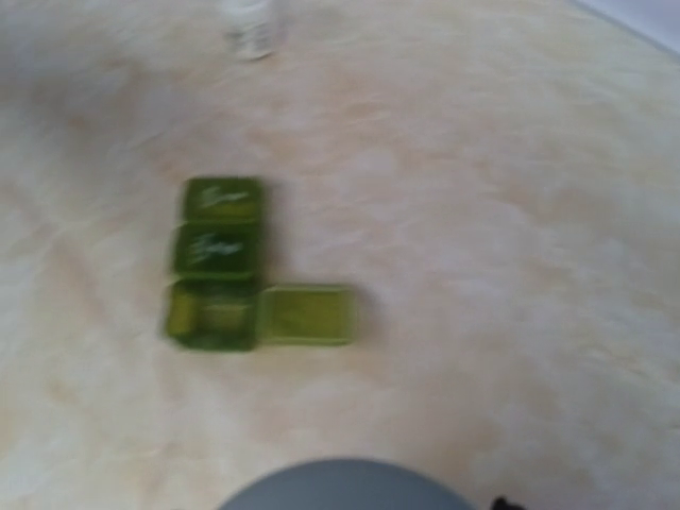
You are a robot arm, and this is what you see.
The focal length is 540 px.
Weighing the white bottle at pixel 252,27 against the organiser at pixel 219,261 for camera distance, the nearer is the organiser.
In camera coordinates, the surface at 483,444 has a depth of 22 cm.
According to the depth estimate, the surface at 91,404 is 23 cm from the camera.
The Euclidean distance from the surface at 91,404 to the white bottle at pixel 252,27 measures 24 cm.
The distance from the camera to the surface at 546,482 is 21 cm.
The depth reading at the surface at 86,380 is 24 cm.
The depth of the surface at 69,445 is 22 cm.
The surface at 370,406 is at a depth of 23 cm.
